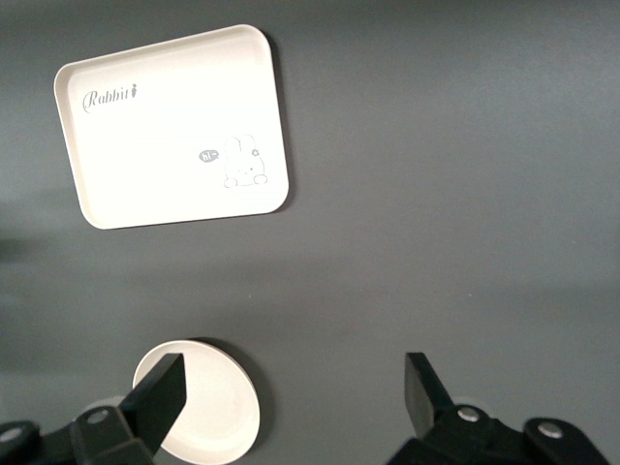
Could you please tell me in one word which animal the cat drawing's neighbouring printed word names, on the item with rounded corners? Rabbit
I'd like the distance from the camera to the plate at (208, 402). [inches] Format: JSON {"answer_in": 21.7}
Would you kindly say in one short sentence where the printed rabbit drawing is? The rabbit drawing is on the rectangular tray.
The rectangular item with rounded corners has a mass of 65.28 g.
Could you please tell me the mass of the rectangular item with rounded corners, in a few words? 65.28 g
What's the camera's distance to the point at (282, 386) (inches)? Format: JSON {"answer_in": 20.7}
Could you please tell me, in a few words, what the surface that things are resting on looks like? A plain grey surface
